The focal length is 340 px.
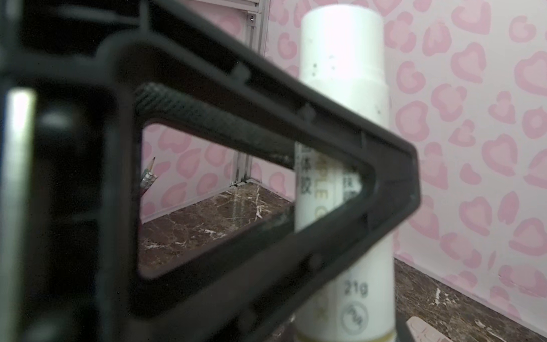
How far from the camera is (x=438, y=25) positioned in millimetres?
526

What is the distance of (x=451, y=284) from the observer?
58.0 cm

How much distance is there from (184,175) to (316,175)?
2.491 feet

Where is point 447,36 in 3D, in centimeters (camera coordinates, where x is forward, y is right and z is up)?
(52.0, 30.3, 21.8)

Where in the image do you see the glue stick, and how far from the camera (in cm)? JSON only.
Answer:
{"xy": [345, 300], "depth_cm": 7.6}

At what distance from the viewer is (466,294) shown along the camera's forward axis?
55.8 centimetres

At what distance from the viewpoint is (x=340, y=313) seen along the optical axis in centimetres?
7.6

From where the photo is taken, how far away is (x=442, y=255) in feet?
2.00

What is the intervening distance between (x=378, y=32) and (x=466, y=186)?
1.857ft

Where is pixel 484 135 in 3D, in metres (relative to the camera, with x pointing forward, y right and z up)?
(0.515, 0.358, 0.054)

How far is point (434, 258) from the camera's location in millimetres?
621

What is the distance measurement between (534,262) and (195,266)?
619 millimetres

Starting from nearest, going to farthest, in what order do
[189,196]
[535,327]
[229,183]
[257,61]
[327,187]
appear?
[257,61], [327,187], [535,327], [189,196], [229,183]

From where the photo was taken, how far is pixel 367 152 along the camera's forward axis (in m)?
0.07

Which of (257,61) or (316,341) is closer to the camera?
(257,61)

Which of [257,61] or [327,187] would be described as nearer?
[257,61]

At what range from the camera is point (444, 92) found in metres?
0.54
